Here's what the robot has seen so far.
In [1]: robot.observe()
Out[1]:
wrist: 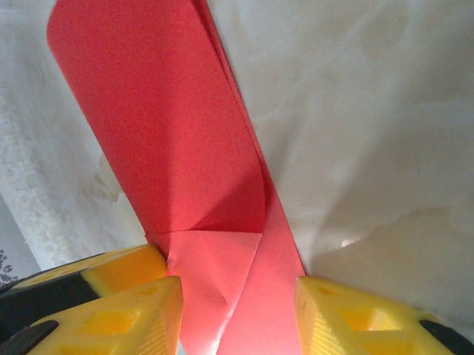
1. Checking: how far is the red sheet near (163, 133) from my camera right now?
4.5 inches, roughly.
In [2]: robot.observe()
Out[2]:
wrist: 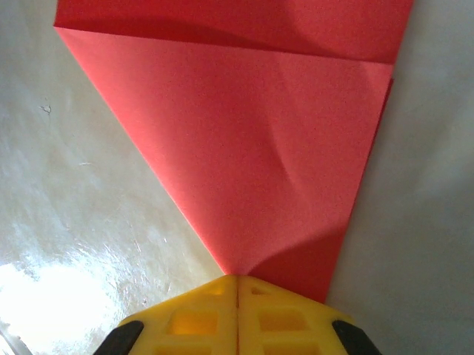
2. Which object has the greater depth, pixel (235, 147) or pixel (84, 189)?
Pixel (84, 189) is further away.
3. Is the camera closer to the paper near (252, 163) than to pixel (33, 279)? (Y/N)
Y.
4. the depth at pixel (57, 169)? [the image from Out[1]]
Somewhere near 9.2 inches.
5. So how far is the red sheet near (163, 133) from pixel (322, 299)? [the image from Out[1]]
~3.2 inches
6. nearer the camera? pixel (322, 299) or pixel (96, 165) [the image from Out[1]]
Pixel (322, 299) is closest.
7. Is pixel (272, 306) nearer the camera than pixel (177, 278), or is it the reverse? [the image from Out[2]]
I'd say pixel (272, 306).
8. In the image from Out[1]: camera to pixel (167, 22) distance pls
Roughly 3.5 inches from the viewpoint.
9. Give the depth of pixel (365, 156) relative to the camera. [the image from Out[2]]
Roughly 2.6 inches from the viewpoint.
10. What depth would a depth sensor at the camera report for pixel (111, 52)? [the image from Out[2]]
Looks like 3.7 inches.
